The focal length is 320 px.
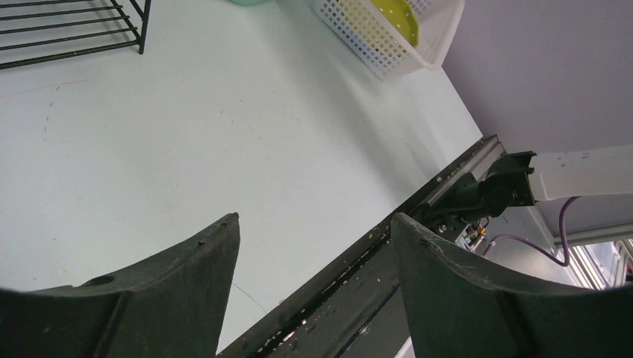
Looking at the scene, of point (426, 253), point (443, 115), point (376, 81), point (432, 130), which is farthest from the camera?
point (443, 115)

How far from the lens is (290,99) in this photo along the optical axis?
0.473m

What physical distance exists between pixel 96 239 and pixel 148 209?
5.1 cm

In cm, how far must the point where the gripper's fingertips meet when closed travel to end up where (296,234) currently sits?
26.2

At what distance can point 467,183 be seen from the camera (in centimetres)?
62.4

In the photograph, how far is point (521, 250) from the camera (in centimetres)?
67.5

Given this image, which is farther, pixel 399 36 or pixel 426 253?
pixel 399 36

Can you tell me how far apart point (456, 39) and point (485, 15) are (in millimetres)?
79

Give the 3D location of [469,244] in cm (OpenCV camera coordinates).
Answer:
(27.3, 11.7, 58.0)

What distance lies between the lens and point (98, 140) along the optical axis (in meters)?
0.318

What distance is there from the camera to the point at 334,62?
1.825 feet

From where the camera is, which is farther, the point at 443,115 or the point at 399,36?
the point at 443,115

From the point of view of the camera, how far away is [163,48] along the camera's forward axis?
0.391 m

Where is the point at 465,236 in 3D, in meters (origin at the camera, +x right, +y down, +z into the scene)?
(0.266, 0.104, 0.581)

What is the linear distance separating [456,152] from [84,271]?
65.3 cm

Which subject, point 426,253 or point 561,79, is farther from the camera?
point 561,79

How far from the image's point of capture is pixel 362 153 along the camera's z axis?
518 millimetres

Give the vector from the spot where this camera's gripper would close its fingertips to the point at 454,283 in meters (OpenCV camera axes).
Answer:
(0.036, 0.007, -0.069)

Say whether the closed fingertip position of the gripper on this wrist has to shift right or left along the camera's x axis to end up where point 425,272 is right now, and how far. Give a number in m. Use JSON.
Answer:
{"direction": "right", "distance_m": 0.036}

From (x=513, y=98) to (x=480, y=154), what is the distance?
0.162 m

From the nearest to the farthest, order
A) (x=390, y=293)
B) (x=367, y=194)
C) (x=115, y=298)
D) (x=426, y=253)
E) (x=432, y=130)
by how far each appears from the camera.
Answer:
1. (x=115, y=298)
2. (x=426, y=253)
3. (x=390, y=293)
4. (x=367, y=194)
5. (x=432, y=130)

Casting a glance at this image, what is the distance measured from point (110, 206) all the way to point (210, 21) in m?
0.285

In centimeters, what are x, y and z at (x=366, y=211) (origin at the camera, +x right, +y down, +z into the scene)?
(7.1, 4.8, 48.3)

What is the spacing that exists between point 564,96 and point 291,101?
60.1cm

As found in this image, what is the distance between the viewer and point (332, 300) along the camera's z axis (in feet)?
1.304

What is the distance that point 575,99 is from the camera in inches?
26.22

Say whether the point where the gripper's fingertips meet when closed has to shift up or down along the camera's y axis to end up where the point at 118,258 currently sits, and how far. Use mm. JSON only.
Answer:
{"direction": "down", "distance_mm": 54}
